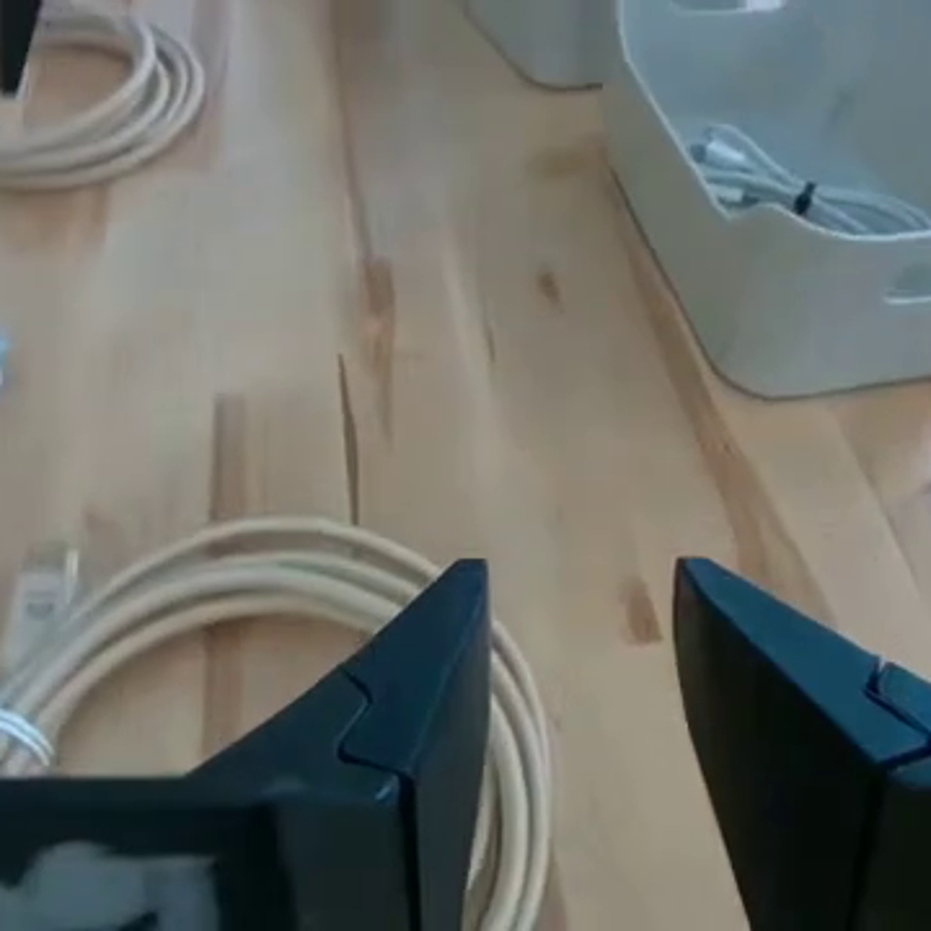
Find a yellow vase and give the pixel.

not in view

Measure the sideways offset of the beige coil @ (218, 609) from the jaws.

left by 92 mm

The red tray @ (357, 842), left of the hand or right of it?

not in this picture

